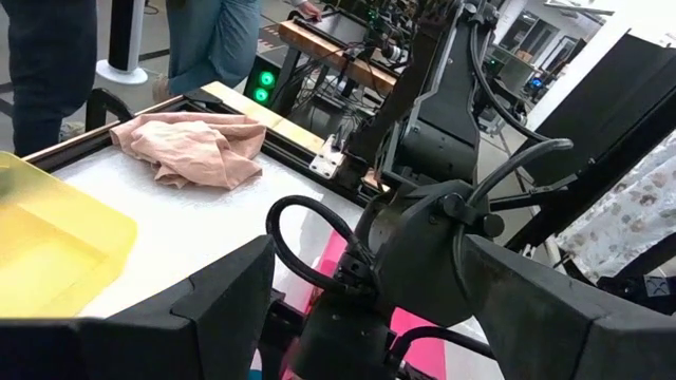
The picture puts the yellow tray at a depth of 40.0 centimeters.
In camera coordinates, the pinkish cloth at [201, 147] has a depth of 54.3 centimeters.
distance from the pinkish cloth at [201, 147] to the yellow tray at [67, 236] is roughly 21.5 centimeters
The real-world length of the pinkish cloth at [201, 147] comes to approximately 21.9 centimeters.
